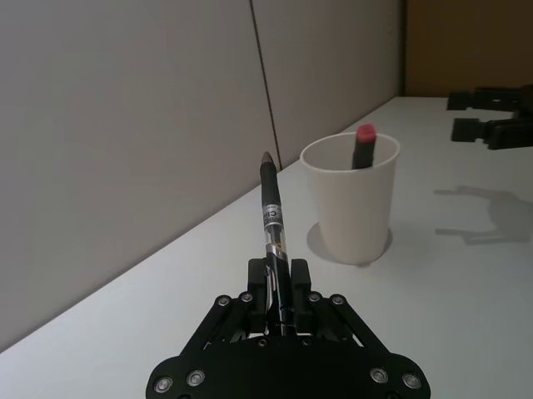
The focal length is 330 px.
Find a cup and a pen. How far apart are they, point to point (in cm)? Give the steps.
Cup: pixel (355, 207), depth ≈ 28.7 cm
Pen: pixel (273, 223), depth ≈ 19.3 cm
Difference across the image ≈ 7.4 cm
Depth difference = 28.7 - 19.3 = 9.4 cm
Straight-line distance = √(difference across the image² + depth difference²) = √(7.4² + 9.4²) = 12.0 cm
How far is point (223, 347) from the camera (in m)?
0.131
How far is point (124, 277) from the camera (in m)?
0.388
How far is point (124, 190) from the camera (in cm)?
37.4
